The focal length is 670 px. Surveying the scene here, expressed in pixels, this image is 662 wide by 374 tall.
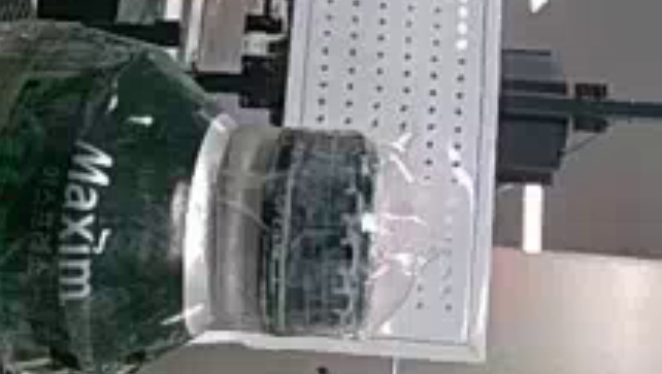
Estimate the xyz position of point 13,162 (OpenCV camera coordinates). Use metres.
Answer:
(-0.046, -0.004, 0.095)

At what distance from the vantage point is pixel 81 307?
9.5 cm

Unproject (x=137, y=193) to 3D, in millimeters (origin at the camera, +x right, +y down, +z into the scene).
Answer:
(-28, 1, 96)

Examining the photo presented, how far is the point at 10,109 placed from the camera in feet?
0.324

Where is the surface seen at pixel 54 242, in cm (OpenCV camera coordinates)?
(-3.9, 0.8, 9.2)

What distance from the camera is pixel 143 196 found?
96 millimetres

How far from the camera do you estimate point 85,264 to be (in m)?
0.093

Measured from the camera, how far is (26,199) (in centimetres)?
9.3

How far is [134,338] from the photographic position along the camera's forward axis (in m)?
0.100

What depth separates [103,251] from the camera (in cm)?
9.4

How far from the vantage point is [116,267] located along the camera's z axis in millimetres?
94

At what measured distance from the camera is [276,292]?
10.3 centimetres
